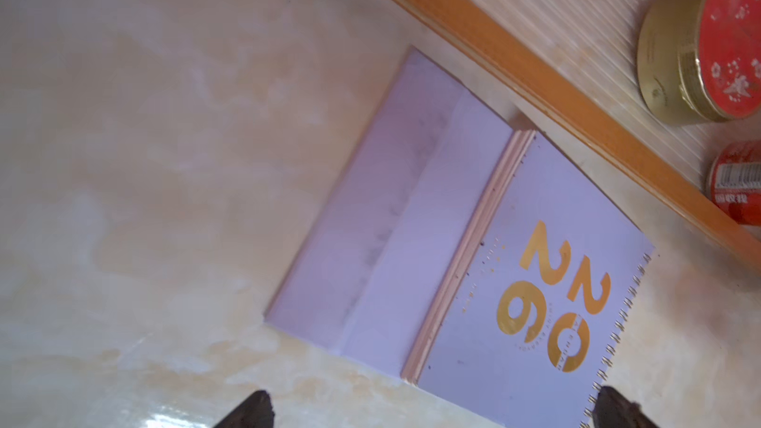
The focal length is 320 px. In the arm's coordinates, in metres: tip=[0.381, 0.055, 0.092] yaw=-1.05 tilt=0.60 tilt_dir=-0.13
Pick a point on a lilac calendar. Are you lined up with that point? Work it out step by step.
Lilac calendar: pixel (509, 290)
Spot straight below the gripper: (373, 329)
Gap right in the image ~ 0.077 m
Gap up in the image ~ 0.014 m
Image right, in the arm's axes = (cos(yaw), sin(yaw)) = (cos(-1.05), sin(-1.05)) = (0.498, -0.867)
Image up, in the arm's axes = (-sin(yaw), cos(yaw)) = (0.867, 0.498)
Move = gap right * image right + gap up * image up = 0.077 * (0.498, -0.867) + 0.014 * (0.867, 0.498) = (0.050, -0.060) m
Goal = tip + move = (0.381, 0.055) + (0.050, -0.060) = (0.431, -0.005) m
Distance to move = sqrt(0.050**2 + (-0.060)**2) = 0.078 m
Lined up (within 0.02 m)? 0.078 >= 0.02, so no
